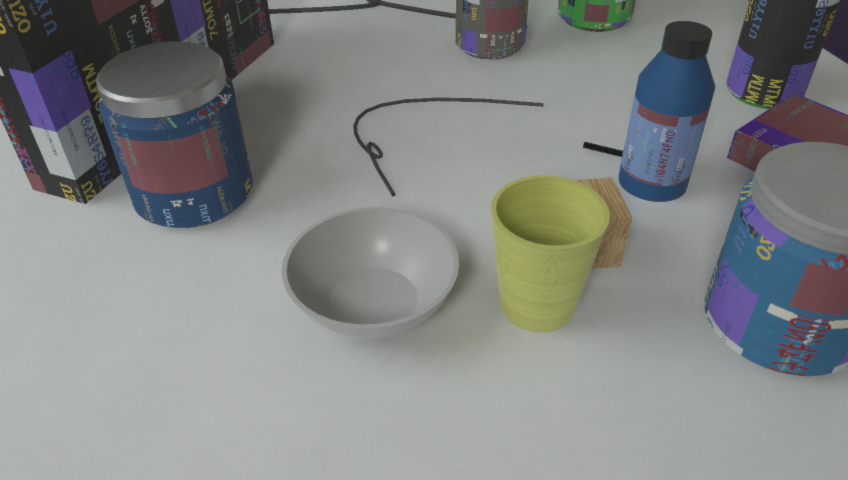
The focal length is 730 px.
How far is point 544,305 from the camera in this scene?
0.427m

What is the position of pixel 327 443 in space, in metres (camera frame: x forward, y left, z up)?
(0.391, 0.051, -0.109)

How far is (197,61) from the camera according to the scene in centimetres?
49.1

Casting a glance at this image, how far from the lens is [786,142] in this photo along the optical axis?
0.552m

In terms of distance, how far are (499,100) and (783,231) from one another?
323 mm

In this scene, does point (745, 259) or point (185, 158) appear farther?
point (185, 158)

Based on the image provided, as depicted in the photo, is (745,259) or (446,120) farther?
(446,120)

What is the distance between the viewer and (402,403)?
0.410 metres

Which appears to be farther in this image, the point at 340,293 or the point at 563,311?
the point at 340,293

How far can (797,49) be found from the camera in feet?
1.955

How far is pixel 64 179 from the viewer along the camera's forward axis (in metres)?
0.537

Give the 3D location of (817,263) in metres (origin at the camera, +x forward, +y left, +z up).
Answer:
(0.363, -0.195, -0.012)

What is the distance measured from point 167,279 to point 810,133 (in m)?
0.484

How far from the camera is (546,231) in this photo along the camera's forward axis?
45.7cm

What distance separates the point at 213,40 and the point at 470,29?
0.235m

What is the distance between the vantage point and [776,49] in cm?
60.0

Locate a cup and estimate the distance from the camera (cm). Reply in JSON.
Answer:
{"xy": [540, 269], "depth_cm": 40.3}

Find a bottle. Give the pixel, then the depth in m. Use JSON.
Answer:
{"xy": [668, 115], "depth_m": 0.495}

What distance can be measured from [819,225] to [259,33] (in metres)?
0.536
